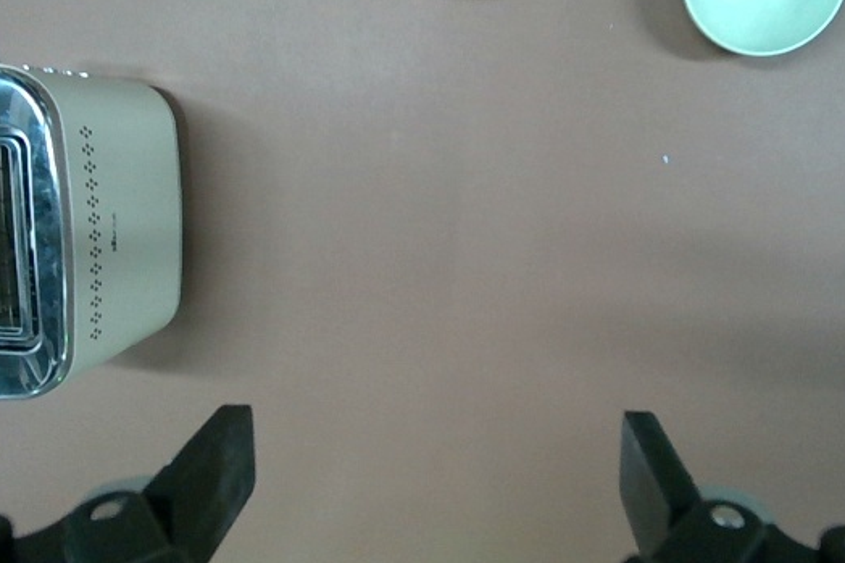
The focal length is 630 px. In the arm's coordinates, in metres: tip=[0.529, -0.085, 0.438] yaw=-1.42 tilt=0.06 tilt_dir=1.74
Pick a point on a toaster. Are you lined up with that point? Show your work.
Toaster: pixel (70, 192)
Where the gripper would land: (497, 231)
Error right in the image: about -0.304 m
Error up in the image: about 0.054 m
Image right, in the arm's axes = (cos(yaw), sin(yaw)) = (cos(-1.42), sin(-1.42)) = (0.150, -0.989)
Image up, in the arm's axes = (-sin(yaw), cos(yaw)) = (0.989, 0.150)
Move = error right * image right + error up * image up = -0.304 * (0.150, -0.989) + 0.054 * (0.989, 0.150) = (0.008, 0.309) m
New position = tip + move = (0.529, -0.085) + (0.008, 0.309) = (0.537, 0.224) m
Distance to move = sqrt(0.008^2 + 0.309^2) = 0.309 m
Lined up (within 0.02 m)? 0.309 >= 0.02, so no
